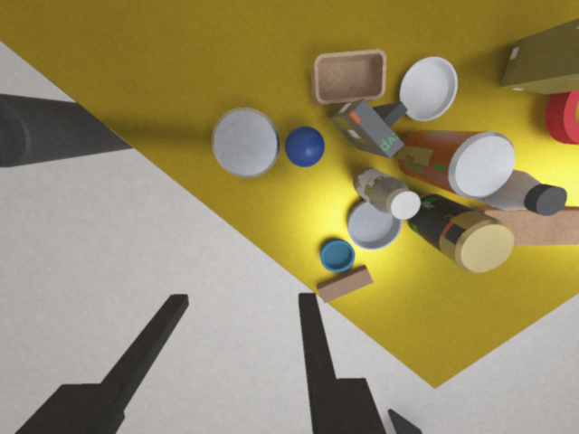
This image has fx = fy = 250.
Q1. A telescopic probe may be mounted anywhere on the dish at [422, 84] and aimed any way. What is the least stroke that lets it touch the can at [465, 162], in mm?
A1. 11 mm

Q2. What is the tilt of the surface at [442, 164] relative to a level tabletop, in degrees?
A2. 90°

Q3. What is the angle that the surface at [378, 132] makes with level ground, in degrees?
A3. 0°

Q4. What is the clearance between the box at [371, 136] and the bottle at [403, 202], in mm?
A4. 29 mm

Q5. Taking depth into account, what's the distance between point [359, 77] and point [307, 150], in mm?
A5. 121 mm

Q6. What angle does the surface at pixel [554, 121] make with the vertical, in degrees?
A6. 0°

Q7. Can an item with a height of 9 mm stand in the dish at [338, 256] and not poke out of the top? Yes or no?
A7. Yes

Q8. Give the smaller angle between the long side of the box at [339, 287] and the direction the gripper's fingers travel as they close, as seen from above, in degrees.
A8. 26°

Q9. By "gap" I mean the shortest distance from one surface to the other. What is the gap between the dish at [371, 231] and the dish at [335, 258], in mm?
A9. 5 mm

